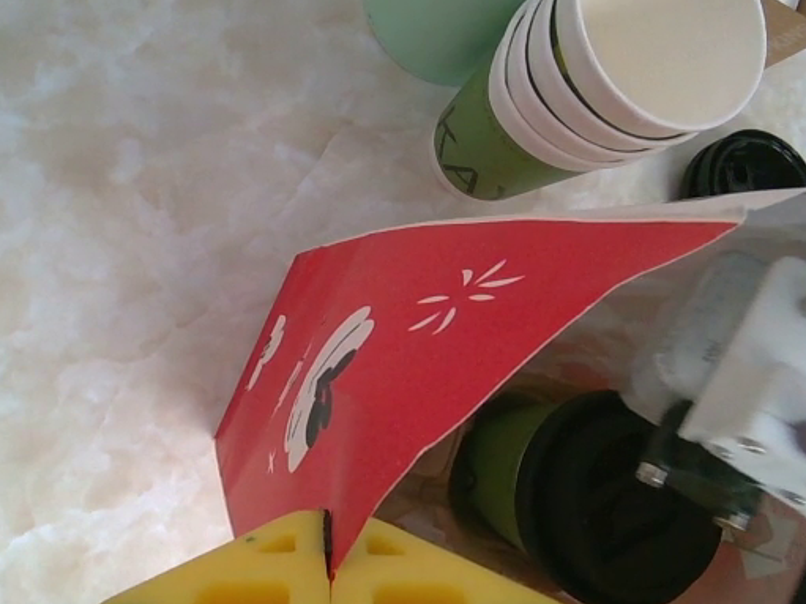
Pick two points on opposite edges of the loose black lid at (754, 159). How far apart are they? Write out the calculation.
Actual size ≈ 7.6 cm
Opposite edges: (687, 167), (798, 155)
Size in pixels = √((798 - 687)² + (167 - 155)²) = 112 px
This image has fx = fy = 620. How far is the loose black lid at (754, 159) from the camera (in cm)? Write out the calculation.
Depth = focal length · actual size / size in pixels = 620 · 7.6 / 112 = 42.1 cm
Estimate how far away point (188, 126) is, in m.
0.340
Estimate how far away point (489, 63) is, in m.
0.284
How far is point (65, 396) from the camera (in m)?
0.313
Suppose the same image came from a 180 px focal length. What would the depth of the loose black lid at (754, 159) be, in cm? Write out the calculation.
Depth = focal length · actual size / size in pixels = 180 · 7.6 / 112 = 12.2 cm
